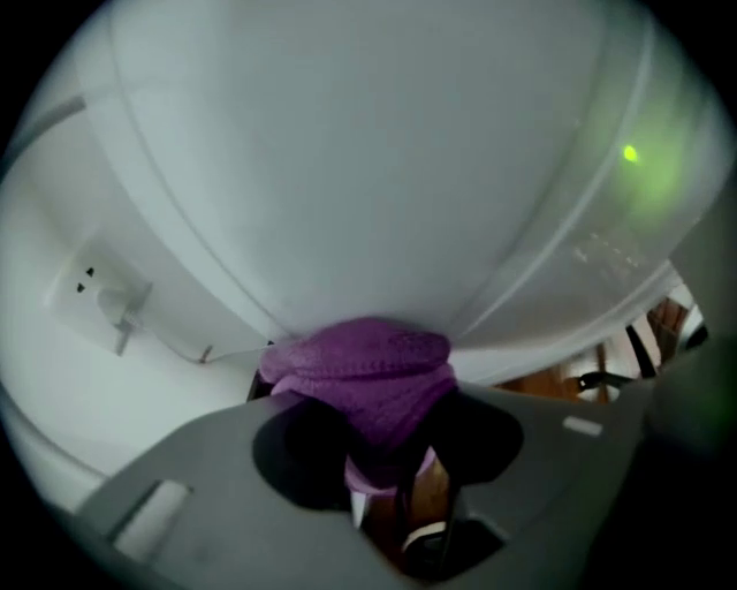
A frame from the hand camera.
point (526, 384) depth value: 351 mm
point (227, 372) range from camera: 211 mm
estimated depth of point (263, 387): 275 mm
